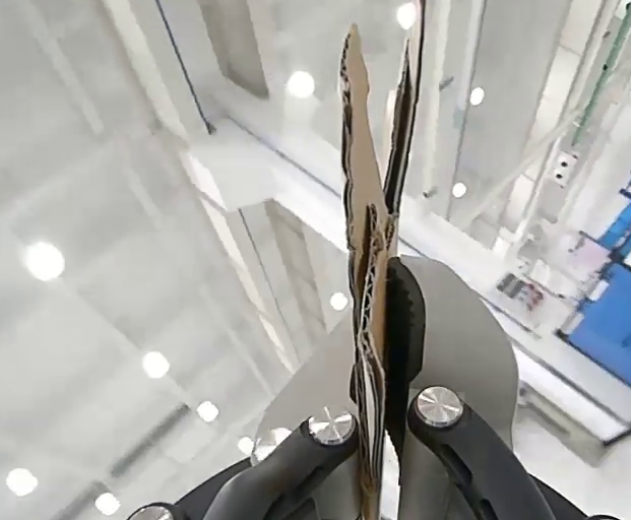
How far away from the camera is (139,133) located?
3.847 m

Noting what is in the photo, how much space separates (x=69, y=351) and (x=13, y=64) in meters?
2.217

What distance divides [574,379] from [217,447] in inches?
160.06

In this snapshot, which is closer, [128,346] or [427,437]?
[427,437]

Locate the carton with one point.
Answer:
(372,197)

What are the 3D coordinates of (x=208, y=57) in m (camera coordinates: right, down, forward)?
(-0.799, -1.476, 3.814)

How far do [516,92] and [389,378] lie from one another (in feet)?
20.687

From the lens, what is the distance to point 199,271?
4.783m

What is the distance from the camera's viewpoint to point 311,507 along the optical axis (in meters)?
0.084

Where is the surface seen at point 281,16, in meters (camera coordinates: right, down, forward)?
(-0.274, -1.808, 3.798)

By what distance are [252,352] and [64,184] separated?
8.924ft

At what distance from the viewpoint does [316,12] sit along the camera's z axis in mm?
3947

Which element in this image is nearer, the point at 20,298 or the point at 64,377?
the point at 20,298

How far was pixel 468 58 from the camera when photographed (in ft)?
15.543

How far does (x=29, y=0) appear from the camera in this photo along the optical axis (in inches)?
121.77

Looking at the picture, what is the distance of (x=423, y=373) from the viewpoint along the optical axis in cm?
10.0

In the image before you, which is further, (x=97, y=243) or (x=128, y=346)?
(x=128, y=346)

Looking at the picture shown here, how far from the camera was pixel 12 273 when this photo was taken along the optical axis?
12.190 feet
